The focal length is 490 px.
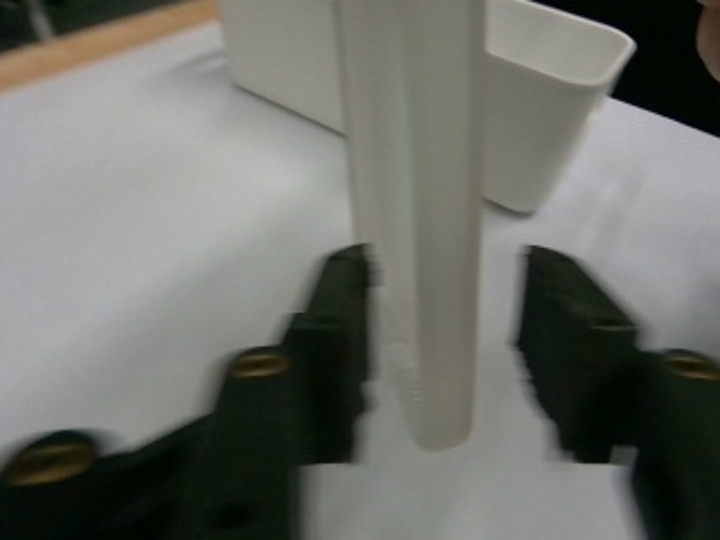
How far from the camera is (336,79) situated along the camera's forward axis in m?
0.322

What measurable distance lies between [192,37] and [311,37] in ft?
0.650

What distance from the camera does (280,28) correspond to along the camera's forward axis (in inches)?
12.71

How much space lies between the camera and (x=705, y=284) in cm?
27.9

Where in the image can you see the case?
[419, 212]

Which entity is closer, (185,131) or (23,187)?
(23,187)

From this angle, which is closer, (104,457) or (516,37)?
(104,457)

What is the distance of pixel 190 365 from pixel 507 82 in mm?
209

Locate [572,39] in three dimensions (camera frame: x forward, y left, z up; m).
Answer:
(0.313, -0.141, 0.154)

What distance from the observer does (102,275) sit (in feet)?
0.840

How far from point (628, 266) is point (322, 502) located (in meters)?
0.223

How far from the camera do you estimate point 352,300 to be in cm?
8.7

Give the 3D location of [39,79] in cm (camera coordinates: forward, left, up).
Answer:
(41.1, 25.5, 15.2)

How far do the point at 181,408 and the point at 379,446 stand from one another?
0.084 meters

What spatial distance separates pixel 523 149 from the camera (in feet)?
0.891

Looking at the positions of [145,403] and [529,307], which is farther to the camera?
[145,403]

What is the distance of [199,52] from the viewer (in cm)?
43.5

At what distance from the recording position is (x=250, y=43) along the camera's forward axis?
1.143 feet
